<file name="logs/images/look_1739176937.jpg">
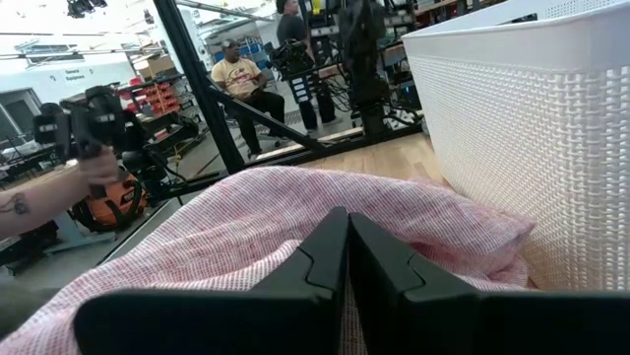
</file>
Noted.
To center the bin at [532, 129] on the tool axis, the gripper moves 5.1in right and 0.5in up.
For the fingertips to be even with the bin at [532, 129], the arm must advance 4.2in.
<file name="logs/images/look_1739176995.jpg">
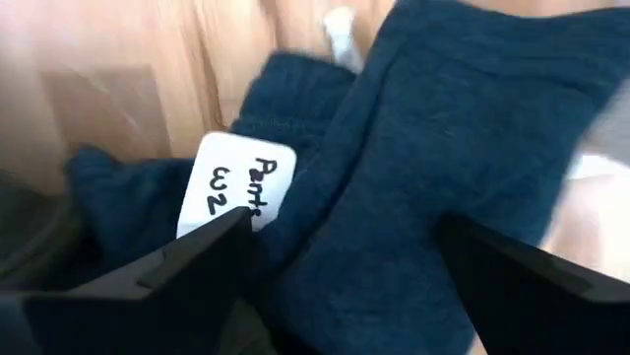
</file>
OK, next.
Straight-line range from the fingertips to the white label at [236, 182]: 1.6in.
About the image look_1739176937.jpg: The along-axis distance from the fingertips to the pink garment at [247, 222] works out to 0.6in.
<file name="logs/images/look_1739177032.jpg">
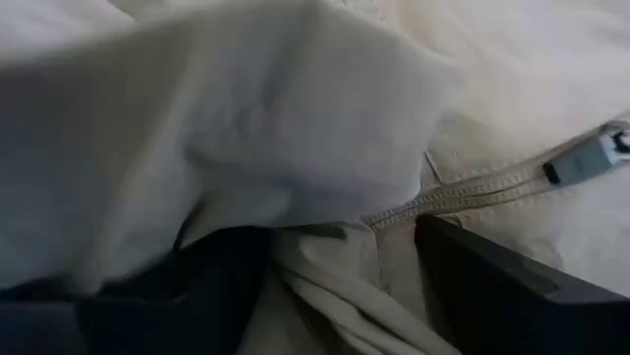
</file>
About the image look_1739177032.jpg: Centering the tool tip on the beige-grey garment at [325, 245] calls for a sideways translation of 0.3in left.
